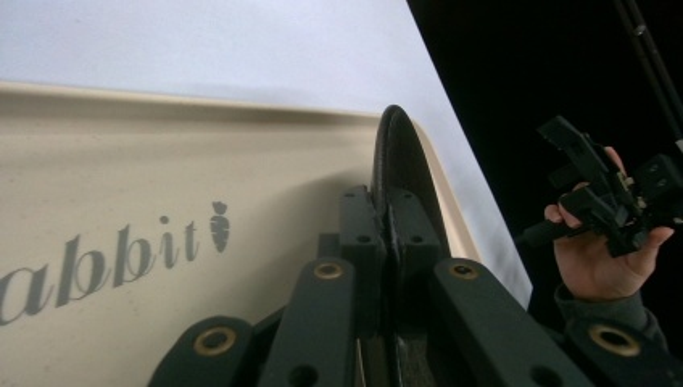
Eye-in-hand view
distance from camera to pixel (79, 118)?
10.6 centimetres.
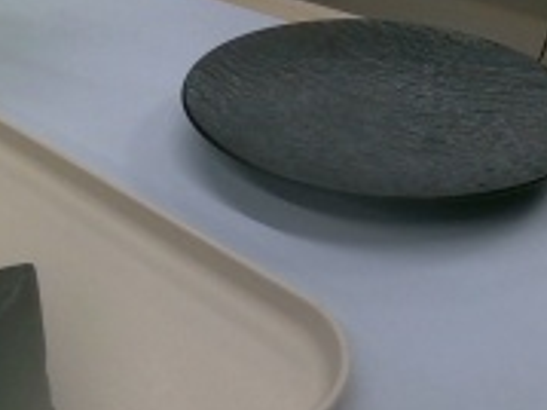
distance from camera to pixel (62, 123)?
36.3 centimetres.
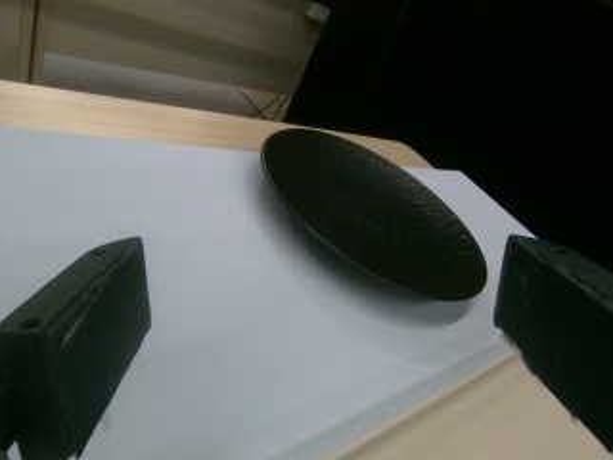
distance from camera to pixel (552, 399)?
28.9 centimetres.
